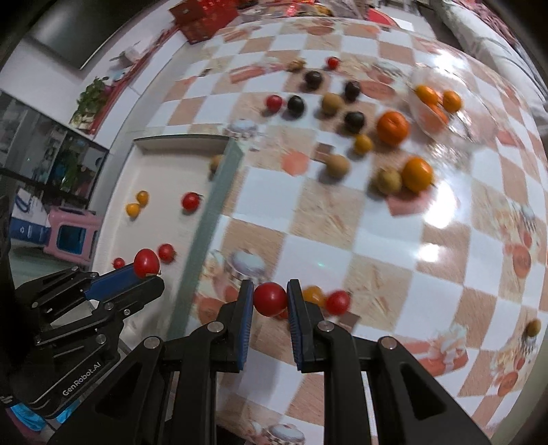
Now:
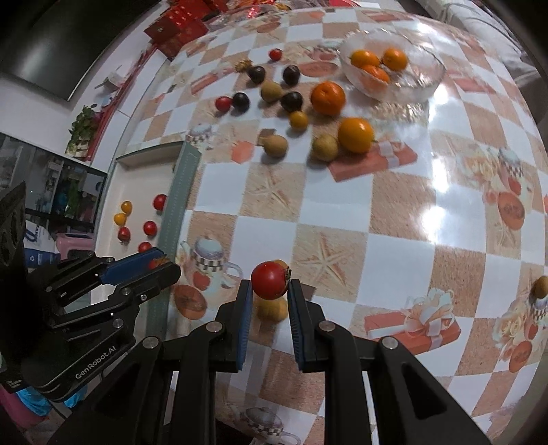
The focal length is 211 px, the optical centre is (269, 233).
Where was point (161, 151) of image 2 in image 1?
[194, 141]
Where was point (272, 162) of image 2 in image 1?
[330, 182]
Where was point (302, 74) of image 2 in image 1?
[361, 92]
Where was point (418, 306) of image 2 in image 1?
[441, 337]
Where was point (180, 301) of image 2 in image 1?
[205, 314]
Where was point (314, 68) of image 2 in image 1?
[372, 88]
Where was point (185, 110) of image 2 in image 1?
[223, 100]
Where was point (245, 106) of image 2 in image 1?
[300, 112]
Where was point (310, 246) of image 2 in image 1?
[361, 277]
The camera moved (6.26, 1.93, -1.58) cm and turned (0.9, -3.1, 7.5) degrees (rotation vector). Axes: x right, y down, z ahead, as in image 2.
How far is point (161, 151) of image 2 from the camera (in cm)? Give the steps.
Match in image 1: (194, 141)
Lens distortion: too large to triangulate
Estimated depth ~ 26.7 cm
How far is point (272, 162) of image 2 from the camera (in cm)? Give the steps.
Match in image 1: (330, 182)
Lens distortion: small
With the camera's turn undone = (330, 182) rotated by (-0.9, 3.1, -7.5) degrees = (335, 176)
Disparity in x = 335 - 272 = 63 px
Pixels from centre = 335 - 269 = 66 px
Depth = (focal length * move right - pixels from centre * move ahead) / disparity = (211 * 6.26 - 66 * (-1.58)) / 63 = (1320.86 - (-104.28)) / 63 = 1425.14 / 63 = 22.6 cm
